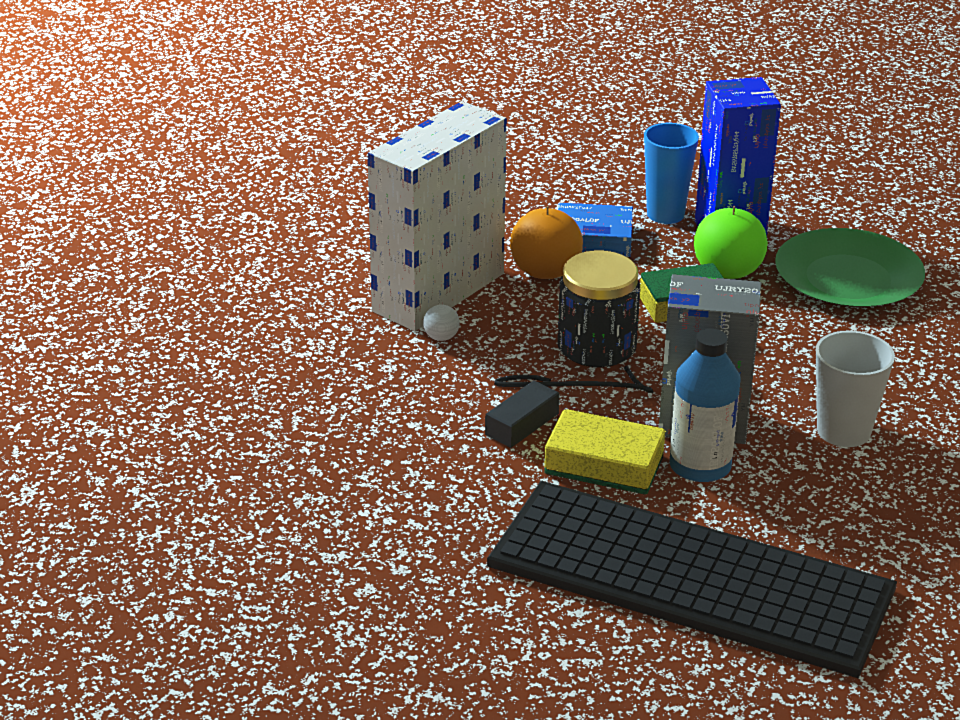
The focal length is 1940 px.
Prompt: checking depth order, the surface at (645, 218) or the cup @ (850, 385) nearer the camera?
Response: cup @ (850, 385)

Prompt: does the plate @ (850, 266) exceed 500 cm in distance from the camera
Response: No

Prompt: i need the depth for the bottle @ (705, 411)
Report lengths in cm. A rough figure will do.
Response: 189

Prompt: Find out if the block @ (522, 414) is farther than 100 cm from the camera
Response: Yes

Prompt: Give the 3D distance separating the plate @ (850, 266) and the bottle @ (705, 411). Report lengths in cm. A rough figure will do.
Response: 46

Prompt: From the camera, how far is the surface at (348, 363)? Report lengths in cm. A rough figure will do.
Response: 211

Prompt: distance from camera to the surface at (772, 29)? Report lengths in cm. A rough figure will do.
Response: 281

